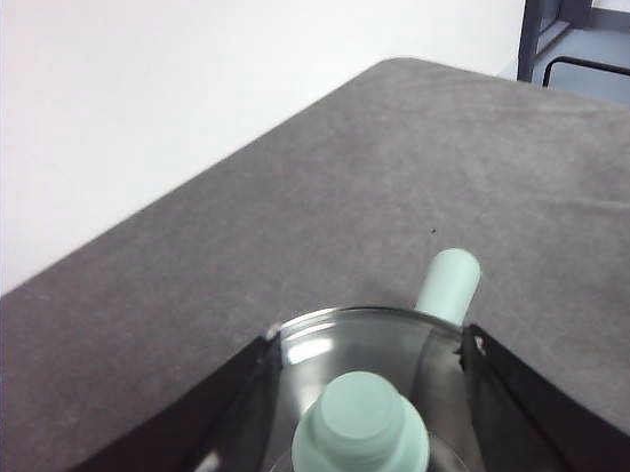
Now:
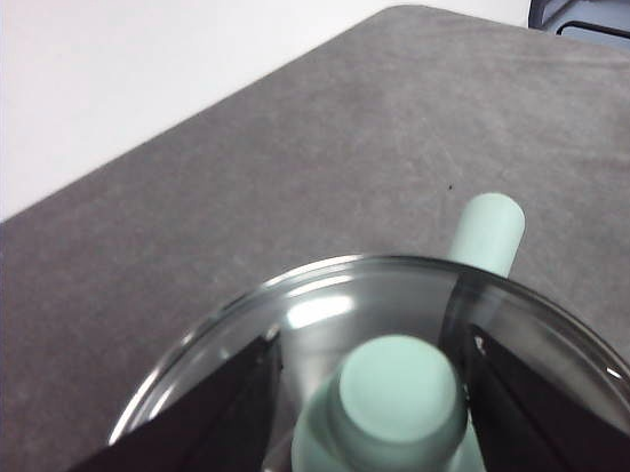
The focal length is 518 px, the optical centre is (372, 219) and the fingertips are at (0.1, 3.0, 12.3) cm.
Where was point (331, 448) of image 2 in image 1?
[317, 446]
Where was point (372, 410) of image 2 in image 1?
[340, 420]
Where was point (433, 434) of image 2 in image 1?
[381, 433]
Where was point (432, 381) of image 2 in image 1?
[381, 400]
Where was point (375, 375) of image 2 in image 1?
[343, 398]
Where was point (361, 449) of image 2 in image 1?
[334, 445]
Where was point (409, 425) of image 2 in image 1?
[365, 428]
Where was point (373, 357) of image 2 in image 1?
[342, 386]
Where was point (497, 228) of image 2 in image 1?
[455, 280]
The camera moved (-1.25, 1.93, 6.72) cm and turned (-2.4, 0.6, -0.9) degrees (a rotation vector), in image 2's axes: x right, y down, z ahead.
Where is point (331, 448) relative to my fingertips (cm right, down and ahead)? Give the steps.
Match in image 1: (317, 446)
Lens distortion: small
Without the rotation = (317, 446) rotated by (2.4, -0.6, 0.9) degrees = (309, 420)
Shift in y = 420 - 448 = -28 px
Pixels from centre = 420 - 219 = 201 px
Depth = (focal length * move down - pixels from centre * move ahead) / shift = (518 * 1.93 - 201 * 6.72) / (-28) = (999.74 - 1350.72) / (-28) = -350.98 / (-28) = 12.5 cm
Right of the camera = (x - centre x) * depth / focal length = (331 - 372) * 12.5 / 518 = -1.0 cm
Down from the camera = (y - centre y) * depth / focal length = (448 - 219) * 12.5 / 518 = 5.5 cm
From the fingertips = (right, down, depth) - fingertips = (-1.0, 5.5, 12.5) - (0.1, 3.0, 12.3) = (-1.1, 2.5, 0.2) cm
Would closing now pinch that exact spot? no
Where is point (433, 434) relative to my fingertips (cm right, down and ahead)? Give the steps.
Match in image 1: (381, 433)
Lens distortion: small
Without the rotation = (381, 433) rotated by (2.4, -0.6, 0.9) degrees = (372, 408)
Shift in x = 372 - 433 = -61 px
Pixels from centre = 372 - 372 = 0 px
Depth = (focal length * move right - pixels from centre * move ahead) / shift = (518 * (-1.25) - 0 * 6.72) / (-61) = (-647.5 - 0) / (-61) = -647.5 / (-61) = 10.6 cm
Right of the camera = (x - centre x) * depth / focal length = (433 - 372) * 10.6 / 518 = 1.2 cm
Down from the camera = (y - centre y) * depth / focal length = (434 - 219) * 10.6 / 518 = 4.4 cm
From the fingertips = (right, down, depth) - fingertips = (1.2, 4.4, 10.6) - (0.1, 3.0, 12.3) = (1.1, 1.4, -1.7) cm
Would closing now pinch that exact spot? yes
